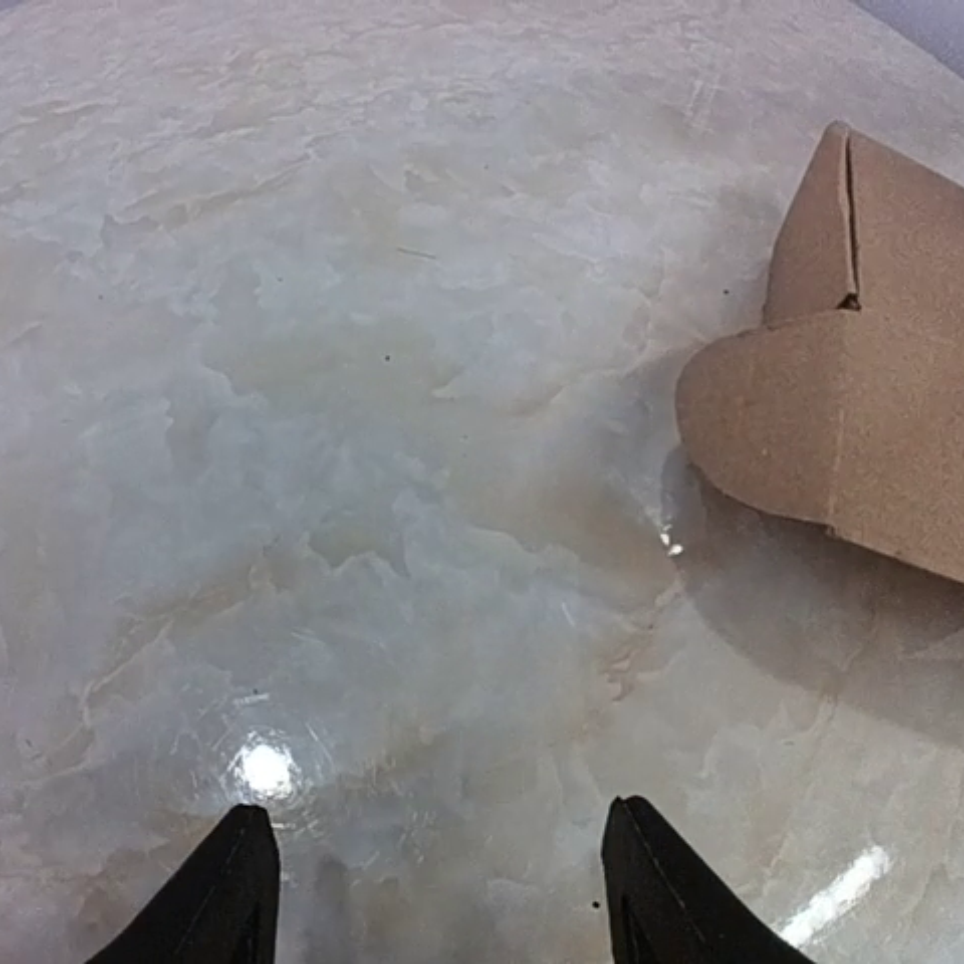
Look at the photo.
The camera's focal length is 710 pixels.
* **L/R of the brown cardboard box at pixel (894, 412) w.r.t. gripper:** Right
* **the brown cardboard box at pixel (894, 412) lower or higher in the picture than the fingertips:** Higher
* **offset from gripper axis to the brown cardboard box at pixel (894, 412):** 0.09 metres right / 0.05 metres up
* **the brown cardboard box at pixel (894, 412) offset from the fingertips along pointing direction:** 0.05 metres
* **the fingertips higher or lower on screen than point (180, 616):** Lower
